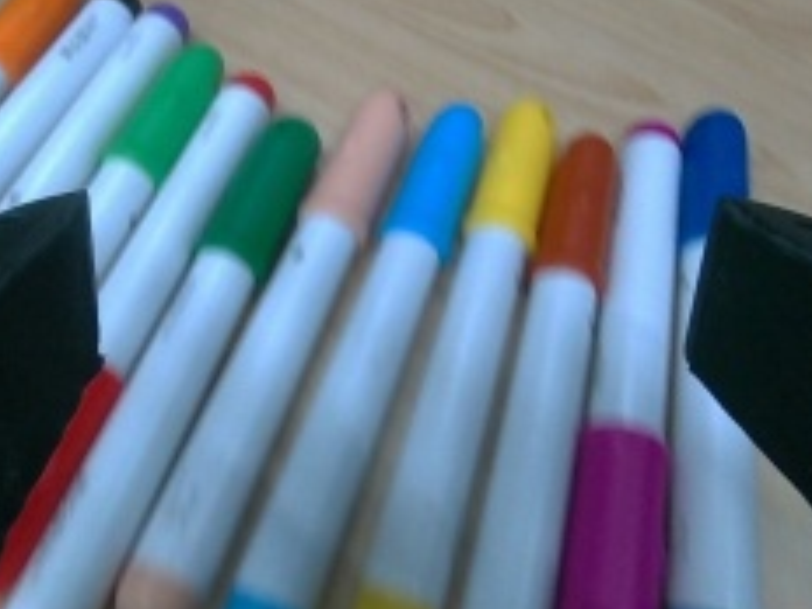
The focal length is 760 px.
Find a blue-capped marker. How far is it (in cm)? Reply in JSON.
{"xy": [309, 505], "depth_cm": 13.9}
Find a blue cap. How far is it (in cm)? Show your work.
Position in the image: (439, 180)
Edges: (411, 167), (471, 188)
Apparent span = √((471 − 411)² + (188 − 167)²) = 64 px
Real span ≈ 1.5 cm
Depth = focal length × real span ÷ apparent span = 760 × 1.5 ÷ 64 = 17.8 cm
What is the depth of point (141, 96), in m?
0.203
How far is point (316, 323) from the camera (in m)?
0.166
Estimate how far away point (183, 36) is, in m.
0.220
